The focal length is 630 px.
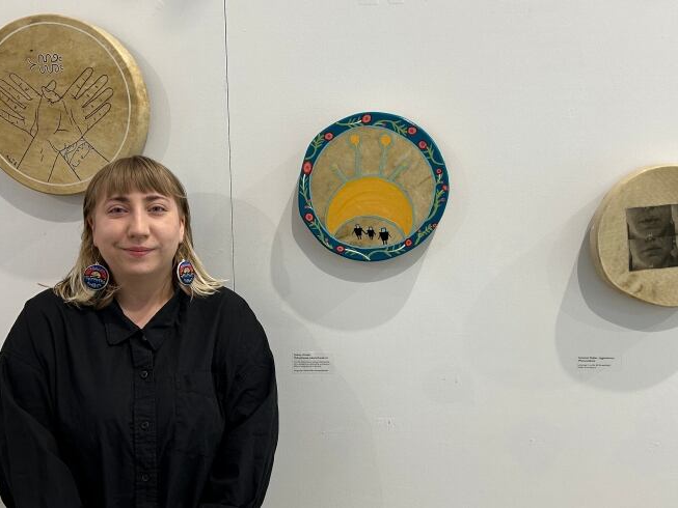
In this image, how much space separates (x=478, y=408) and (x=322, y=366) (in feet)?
1.25

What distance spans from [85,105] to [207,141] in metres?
0.27

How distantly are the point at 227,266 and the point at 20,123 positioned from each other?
1.85 ft

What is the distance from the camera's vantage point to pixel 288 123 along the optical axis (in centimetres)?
145

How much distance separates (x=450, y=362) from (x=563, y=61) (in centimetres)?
73

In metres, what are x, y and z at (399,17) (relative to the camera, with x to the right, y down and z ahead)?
(0.13, -0.53, 1.41)

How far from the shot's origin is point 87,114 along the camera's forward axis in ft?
4.67

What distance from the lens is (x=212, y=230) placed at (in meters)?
1.49

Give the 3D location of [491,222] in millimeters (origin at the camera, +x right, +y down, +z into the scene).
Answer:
(352, -73, 1448)

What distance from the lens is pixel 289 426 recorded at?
1.52m

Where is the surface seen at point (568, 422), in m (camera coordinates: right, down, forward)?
(0.54, 0.40, 1.48)

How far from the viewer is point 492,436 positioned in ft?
4.90

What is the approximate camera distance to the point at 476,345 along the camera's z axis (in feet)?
4.85

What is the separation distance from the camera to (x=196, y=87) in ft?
4.79

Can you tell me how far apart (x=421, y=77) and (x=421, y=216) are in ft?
1.03

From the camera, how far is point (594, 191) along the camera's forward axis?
143cm

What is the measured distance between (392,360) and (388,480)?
0.29 metres

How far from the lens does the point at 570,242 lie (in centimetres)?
144
